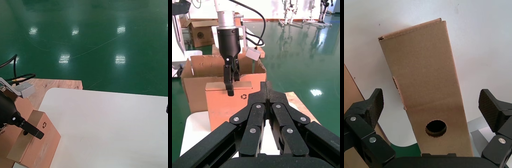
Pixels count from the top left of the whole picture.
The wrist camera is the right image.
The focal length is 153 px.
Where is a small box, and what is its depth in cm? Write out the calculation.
Pixel: (424, 73)
Edge pixels: (403, 103), (459, 86)
Size in the image = √((459 − 403)² + (103 − 86)²) = 59 px
Actual size ≈ 5.1 cm
Depth = focal length × actual size ÷ size in the image = 153 × 5.1 ÷ 59 = 13.2 cm
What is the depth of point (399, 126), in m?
0.456
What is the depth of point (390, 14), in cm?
32.4
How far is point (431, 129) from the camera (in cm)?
15.4
